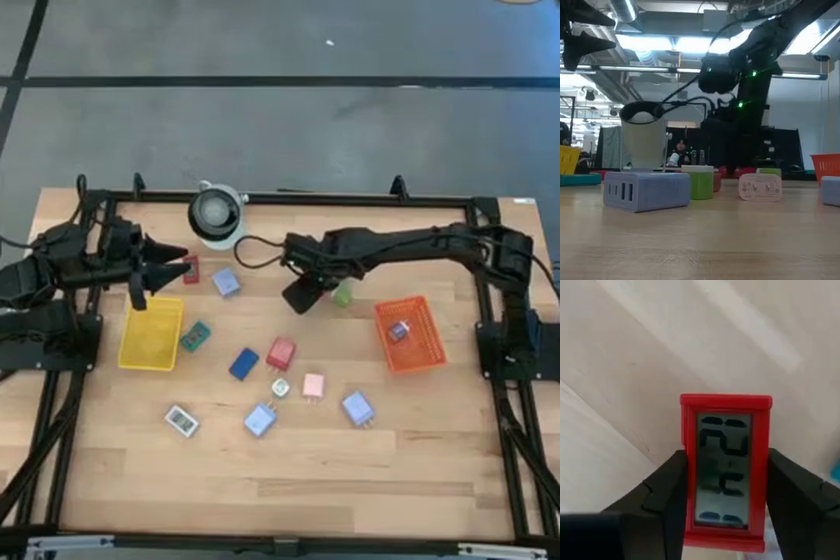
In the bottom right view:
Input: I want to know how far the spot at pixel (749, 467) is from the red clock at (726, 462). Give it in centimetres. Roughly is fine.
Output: Roughly 1 centimetre
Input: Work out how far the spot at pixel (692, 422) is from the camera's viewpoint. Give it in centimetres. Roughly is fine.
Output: Roughly 10 centimetres
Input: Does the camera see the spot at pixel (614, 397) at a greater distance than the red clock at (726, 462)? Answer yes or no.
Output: Yes
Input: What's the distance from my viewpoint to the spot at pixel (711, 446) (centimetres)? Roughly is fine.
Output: Roughly 9 centimetres
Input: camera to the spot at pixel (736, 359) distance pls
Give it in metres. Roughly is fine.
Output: Roughly 0.13 metres
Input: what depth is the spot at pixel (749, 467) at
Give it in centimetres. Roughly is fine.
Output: Roughly 9 centimetres
